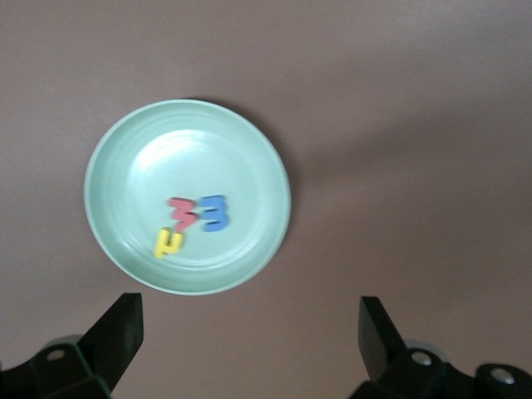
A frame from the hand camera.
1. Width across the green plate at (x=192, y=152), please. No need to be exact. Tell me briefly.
Something like 20 cm.
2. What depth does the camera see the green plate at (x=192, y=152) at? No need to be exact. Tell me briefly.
Looks like 37 cm.
